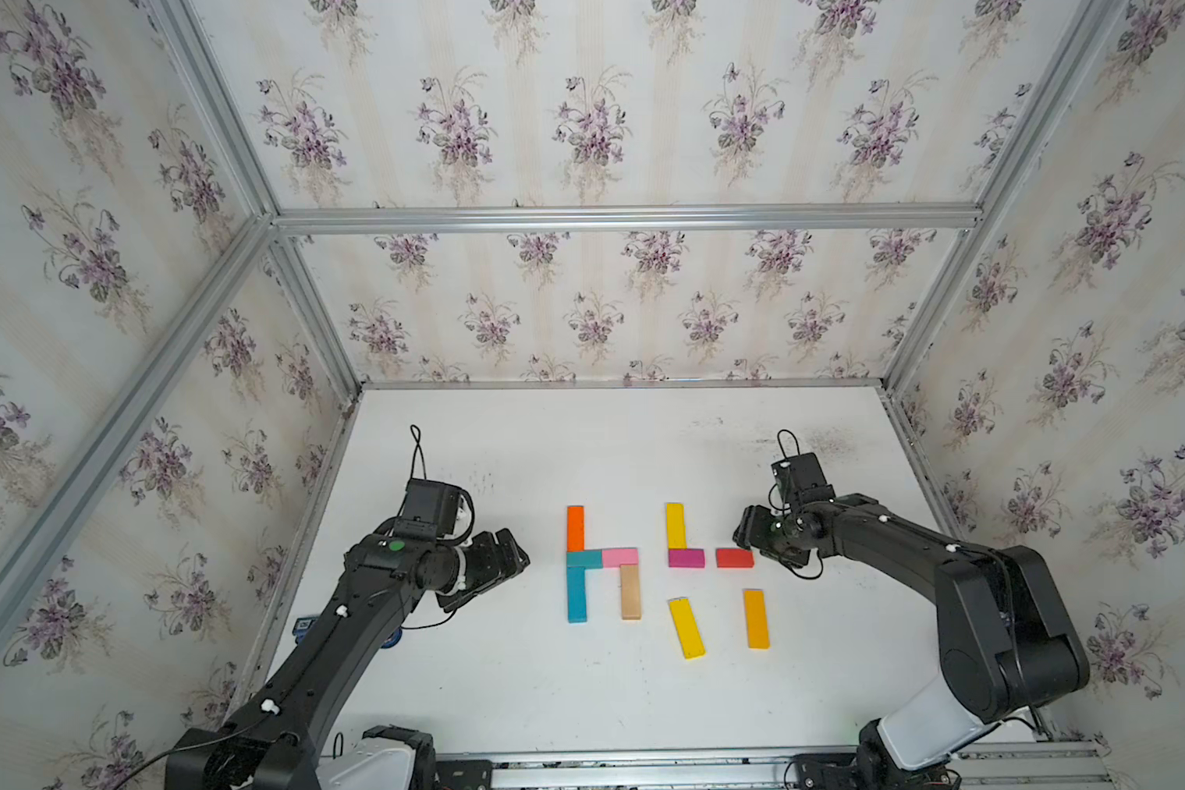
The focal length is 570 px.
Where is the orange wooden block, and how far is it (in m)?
(576, 514), 1.009 m
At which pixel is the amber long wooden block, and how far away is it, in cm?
(758, 626), 90.4 cm
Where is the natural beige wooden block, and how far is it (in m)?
(630, 576), 0.939 m
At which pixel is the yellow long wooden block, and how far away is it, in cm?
(691, 646), 87.5 cm
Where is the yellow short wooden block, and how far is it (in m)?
(676, 517), 1.008 m
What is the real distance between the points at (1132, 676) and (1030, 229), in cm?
65.0
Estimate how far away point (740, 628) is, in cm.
90.0
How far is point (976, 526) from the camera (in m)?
1.031
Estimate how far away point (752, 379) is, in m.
1.271
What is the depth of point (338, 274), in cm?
104.9
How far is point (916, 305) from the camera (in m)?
1.133
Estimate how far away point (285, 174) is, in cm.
90.9
